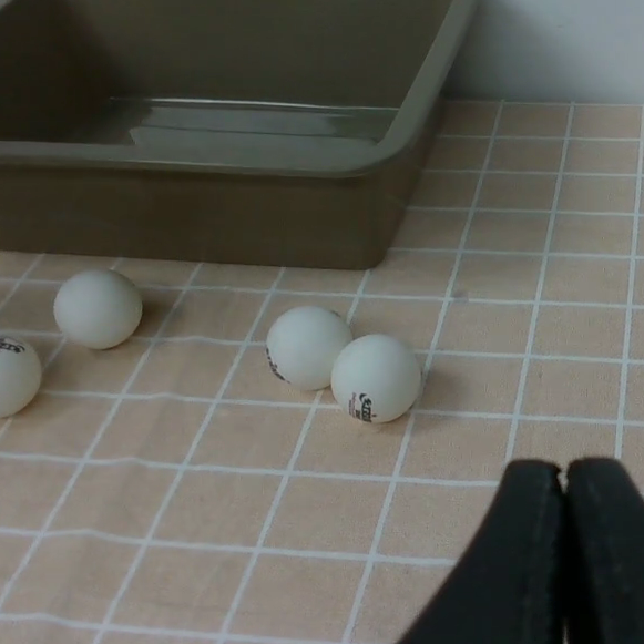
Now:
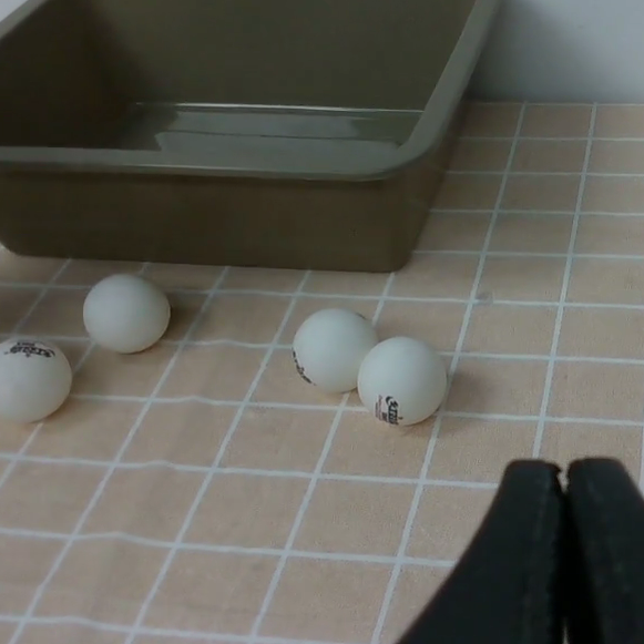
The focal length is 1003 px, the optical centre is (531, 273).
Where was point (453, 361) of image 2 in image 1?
[428, 359]
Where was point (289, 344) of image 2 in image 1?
[263, 341]
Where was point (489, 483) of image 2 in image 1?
[465, 481]
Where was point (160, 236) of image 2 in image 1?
[133, 232]
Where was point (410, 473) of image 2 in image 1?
[383, 471]
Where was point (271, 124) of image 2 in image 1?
[246, 120]
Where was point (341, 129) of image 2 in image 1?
[318, 126]
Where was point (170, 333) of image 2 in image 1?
[141, 329]
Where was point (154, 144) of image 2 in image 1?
[128, 139]
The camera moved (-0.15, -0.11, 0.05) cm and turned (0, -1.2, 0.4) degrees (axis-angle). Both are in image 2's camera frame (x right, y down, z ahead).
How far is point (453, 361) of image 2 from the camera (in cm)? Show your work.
In image 1: (428, 359)
Lens distortion: small
With the camera's turn undone = (428, 359) rotated by (0, 1.2, -0.4) degrees = (450, 359)
Shift in x = 450 − 453 = -3 px, too small to triangulate
Depth by eye ≈ 49.5 cm
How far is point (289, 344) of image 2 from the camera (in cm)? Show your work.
In image 1: (263, 341)
Lens distortion: small
With the camera's turn undone = (263, 341) rotated by (0, 1.2, -0.4) degrees = (286, 342)
Shift in x = 286 − 289 = -3 px, too small to triangulate
Depth by eye ≈ 51.5 cm
